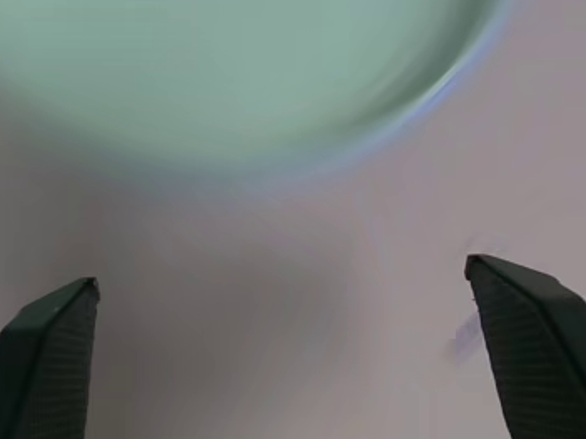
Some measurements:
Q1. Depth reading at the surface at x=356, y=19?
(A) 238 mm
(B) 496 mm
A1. A

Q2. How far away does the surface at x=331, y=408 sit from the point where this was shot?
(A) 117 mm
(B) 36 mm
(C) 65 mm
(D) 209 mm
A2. D

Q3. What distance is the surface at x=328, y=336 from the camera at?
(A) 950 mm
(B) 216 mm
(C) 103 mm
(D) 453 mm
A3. B

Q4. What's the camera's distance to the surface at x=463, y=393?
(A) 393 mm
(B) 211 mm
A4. B

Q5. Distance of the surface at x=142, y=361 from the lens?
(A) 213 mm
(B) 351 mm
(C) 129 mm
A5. A

